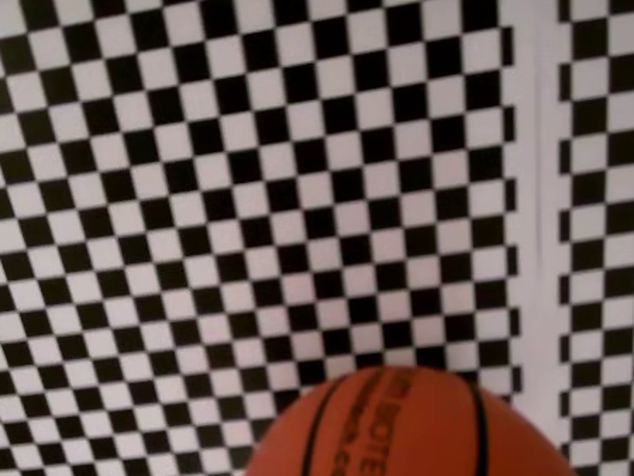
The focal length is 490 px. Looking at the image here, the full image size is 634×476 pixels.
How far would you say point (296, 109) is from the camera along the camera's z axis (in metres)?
0.102

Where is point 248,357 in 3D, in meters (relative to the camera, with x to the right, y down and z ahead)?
(-0.016, 0.029, 0.115)

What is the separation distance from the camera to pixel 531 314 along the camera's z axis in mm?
112

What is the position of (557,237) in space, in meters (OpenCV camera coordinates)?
(0.051, 0.000, 0.107)

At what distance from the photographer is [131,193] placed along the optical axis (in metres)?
0.106

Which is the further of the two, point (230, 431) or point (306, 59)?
point (230, 431)

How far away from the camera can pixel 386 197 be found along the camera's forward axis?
106 millimetres

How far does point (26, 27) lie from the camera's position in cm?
9.8

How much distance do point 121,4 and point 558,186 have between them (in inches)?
3.77

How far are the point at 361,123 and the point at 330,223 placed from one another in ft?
0.072

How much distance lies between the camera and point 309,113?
0.334 ft

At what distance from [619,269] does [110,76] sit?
115 mm

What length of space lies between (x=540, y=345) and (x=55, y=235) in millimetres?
113

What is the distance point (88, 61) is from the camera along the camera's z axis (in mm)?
100

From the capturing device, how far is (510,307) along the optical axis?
11.1 centimetres

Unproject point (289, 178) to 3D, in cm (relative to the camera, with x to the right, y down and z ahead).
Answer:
(-0.6, -1.3, 10.5)

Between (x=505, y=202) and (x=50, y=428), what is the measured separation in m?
0.123

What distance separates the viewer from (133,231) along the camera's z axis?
108 millimetres

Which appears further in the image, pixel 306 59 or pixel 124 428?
pixel 124 428

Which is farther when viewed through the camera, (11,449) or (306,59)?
(11,449)

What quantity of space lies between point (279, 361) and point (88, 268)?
0.049 metres
